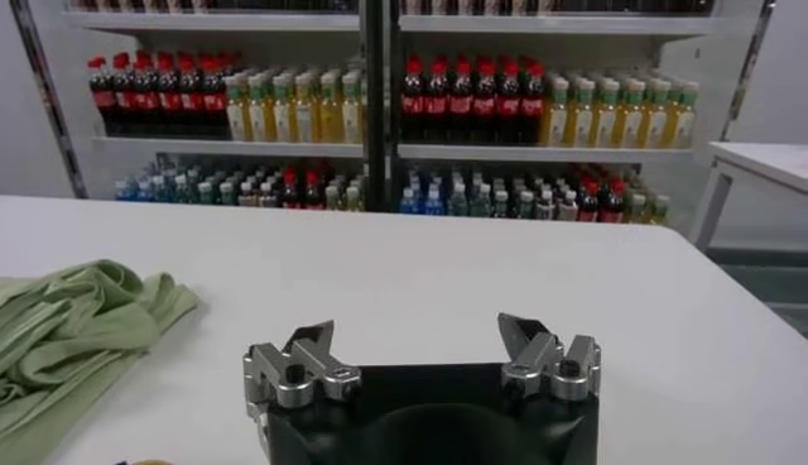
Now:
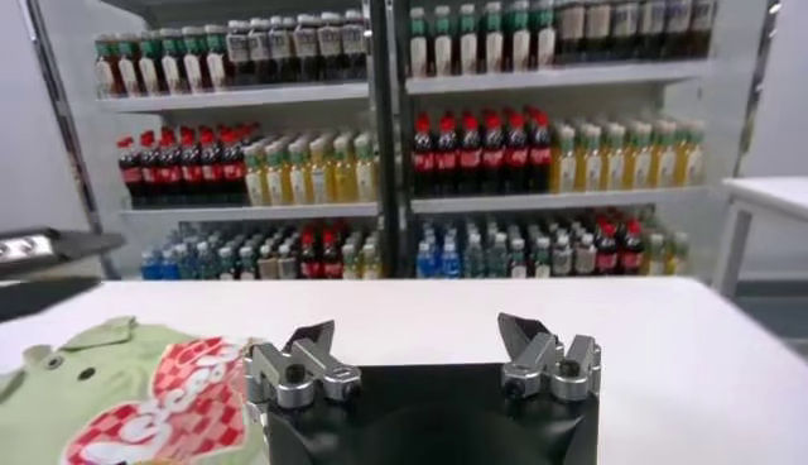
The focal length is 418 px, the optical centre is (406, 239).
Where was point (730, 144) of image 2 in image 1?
[721, 108]
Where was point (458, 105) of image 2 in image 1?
[452, 49]
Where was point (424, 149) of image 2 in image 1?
[414, 92]
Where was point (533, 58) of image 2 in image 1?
[533, 2]
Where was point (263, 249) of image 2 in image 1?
[244, 186]
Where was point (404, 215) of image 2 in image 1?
[390, 164]
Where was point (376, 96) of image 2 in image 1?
[367, 32]
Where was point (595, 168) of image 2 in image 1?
[585, 123]
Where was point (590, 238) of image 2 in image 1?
[573, 194]
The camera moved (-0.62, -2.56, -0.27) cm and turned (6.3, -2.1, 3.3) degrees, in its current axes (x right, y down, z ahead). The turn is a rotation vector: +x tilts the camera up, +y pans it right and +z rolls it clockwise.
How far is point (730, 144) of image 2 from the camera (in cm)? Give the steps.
Match in image 1: (721, 108)
Lens distortion: small
Without the rotation = (721, 108) rotated by (-6.3, 2.1, -3.3) degrees = (729, 136)
Disparity in y = 136 - 144 = -8 px, too small to triangulate
Depth ≈ 115.0 cm
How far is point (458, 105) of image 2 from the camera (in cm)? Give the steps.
Match in image 1: (452, 49)
Lens distortion: small
Without the rotation = (452, 49) rotated by (-6.3, 2.1, -3.3) degrees = (456, 99)
Disparity in y = 99 - 105 = -6 px, too small to triangulate
Depth ≈ 149.9 cm
